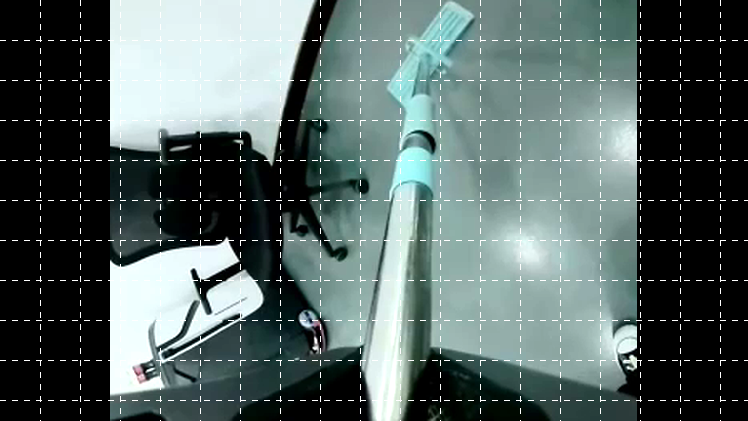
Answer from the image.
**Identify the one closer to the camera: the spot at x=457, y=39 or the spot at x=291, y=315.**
The spot at x=457, y=39

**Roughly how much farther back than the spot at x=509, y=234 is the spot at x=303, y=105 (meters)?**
0.60 m

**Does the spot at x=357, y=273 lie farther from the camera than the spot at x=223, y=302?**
No

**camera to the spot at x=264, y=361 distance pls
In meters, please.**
1.26 m

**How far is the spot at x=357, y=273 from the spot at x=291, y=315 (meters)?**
0.70 m

